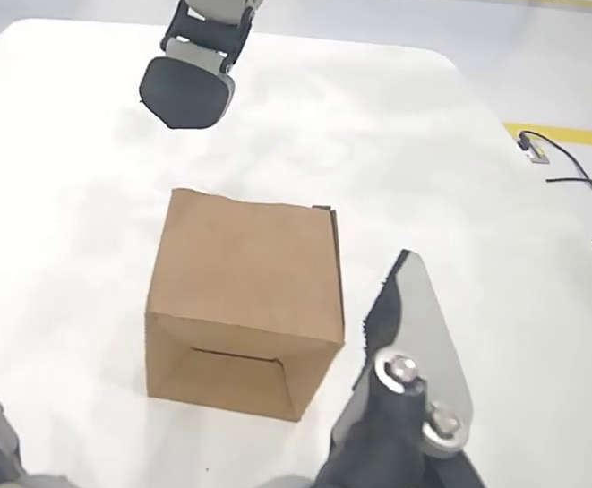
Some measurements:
Identify the one closer to the camera: the spot at (81, 274) or the spot at (38, 417).
Answer:
spot at (38, 417)
How far from the camera would you say the spot at (554, 38) is (mm)? No need to be exact. Leave out the unit.
Answer:
2489
How much more remote from the camera is the spot at (158, 131) than the spot at (205, 207) (mm)? No need to be exact. Leave out the unit.
Answer:
184
Would you say the spot at (494, 248) lies more than 200 mm from where the camera is? Return a boolean.
Answer:
True
Estimate the true distance between the spot at (554, 38) and the spot at (205, 207). [mm] No need to be exact. Leave out the unit.
Answer:
2842
the depth at the spot at (448, 33) (mm)? No need to be exact. Leave out the unit.
Answer:
2364
